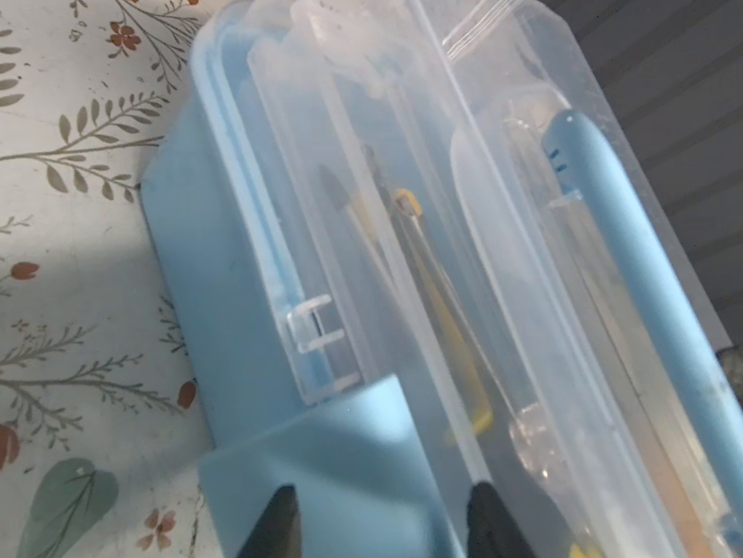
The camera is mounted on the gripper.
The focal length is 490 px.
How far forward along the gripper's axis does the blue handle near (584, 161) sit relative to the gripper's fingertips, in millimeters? About 41 millimeters along the axis.
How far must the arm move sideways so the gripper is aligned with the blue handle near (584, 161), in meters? Close to 0.045 meters right.
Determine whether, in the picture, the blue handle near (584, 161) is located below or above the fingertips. The blue handle near (584, 161) appears above the fingertips in the picture.
